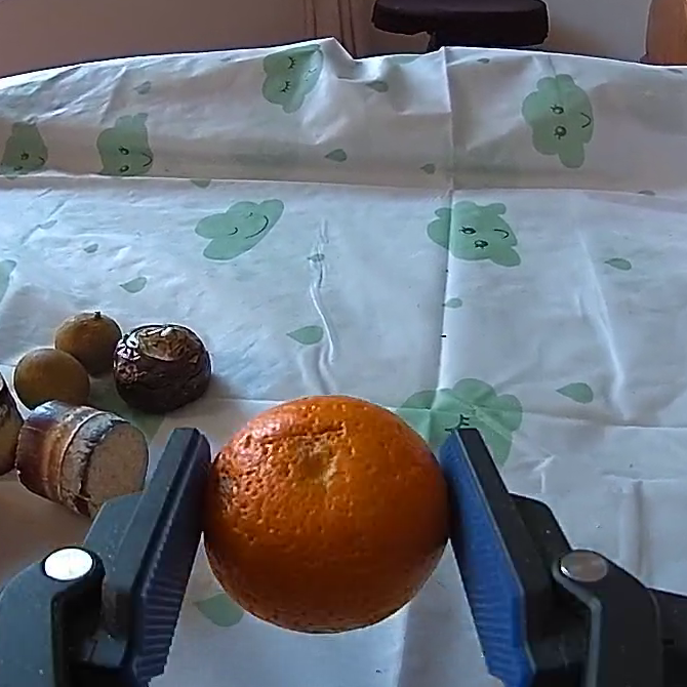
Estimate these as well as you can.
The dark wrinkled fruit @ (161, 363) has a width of 1.4 inches.
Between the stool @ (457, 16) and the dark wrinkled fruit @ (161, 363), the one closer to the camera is the dark wrinkled fruit.
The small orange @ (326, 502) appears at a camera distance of 3.8 inches.
